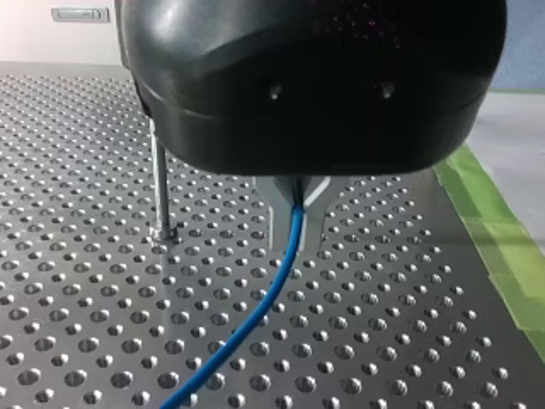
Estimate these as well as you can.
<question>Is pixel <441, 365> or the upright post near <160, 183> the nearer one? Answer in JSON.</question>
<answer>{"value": "pixel <441, 365>"}</answer>
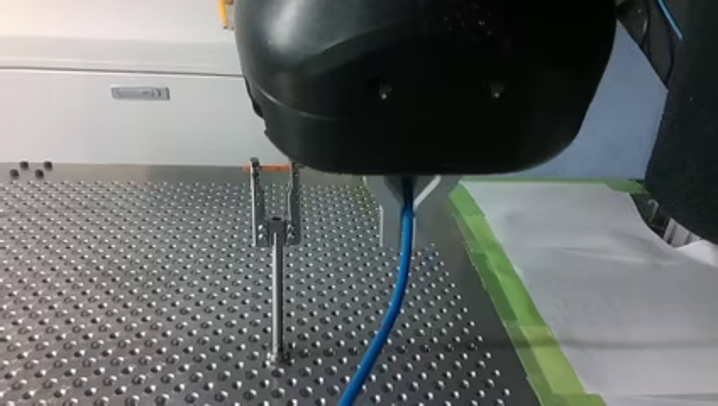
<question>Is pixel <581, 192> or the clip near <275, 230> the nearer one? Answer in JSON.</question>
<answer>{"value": "clip near <275, 230>"}</answer>
